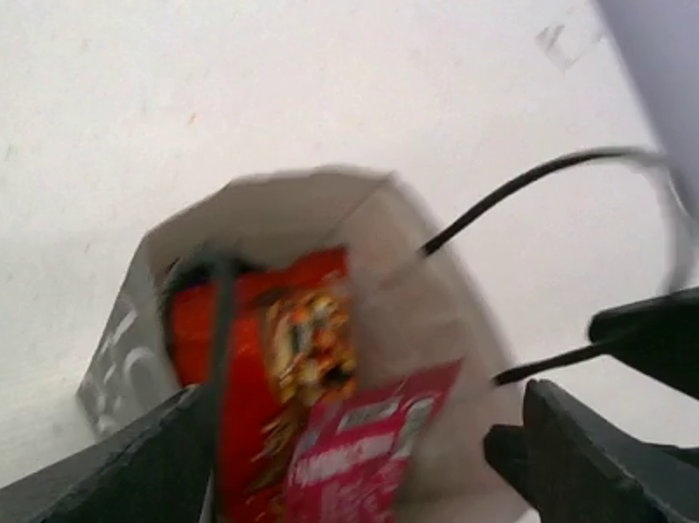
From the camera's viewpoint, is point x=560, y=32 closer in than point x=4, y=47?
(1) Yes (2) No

(2)

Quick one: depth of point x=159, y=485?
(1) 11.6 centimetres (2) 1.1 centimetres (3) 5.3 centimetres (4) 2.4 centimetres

(1)

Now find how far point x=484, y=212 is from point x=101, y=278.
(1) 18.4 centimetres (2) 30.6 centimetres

(2)

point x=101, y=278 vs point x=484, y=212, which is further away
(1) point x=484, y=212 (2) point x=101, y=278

(1)

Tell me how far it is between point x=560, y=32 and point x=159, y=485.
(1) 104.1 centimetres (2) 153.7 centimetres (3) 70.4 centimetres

(3)

